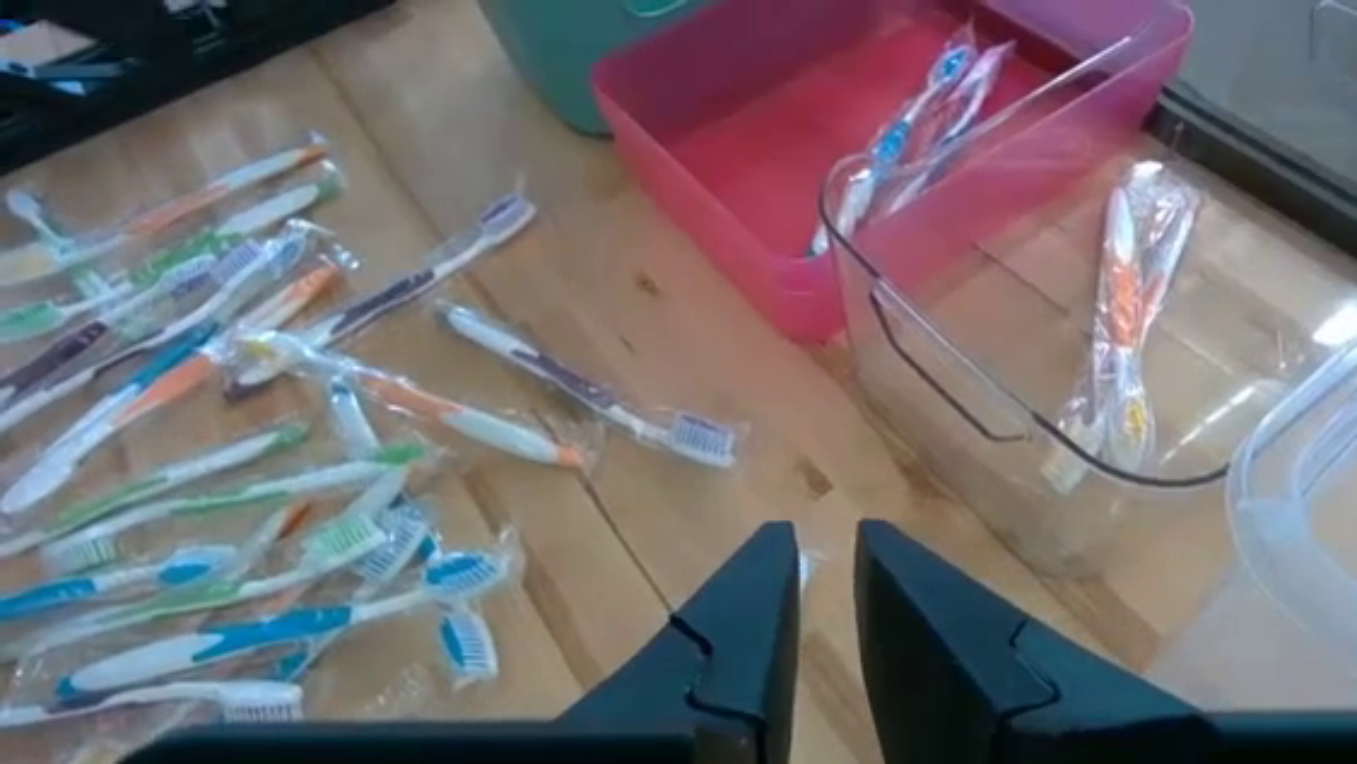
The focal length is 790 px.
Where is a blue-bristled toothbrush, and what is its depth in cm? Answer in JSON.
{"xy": [463, 574], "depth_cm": 30.1}
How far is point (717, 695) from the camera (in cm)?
6.1
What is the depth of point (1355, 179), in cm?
37.3
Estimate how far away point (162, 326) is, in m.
0.42
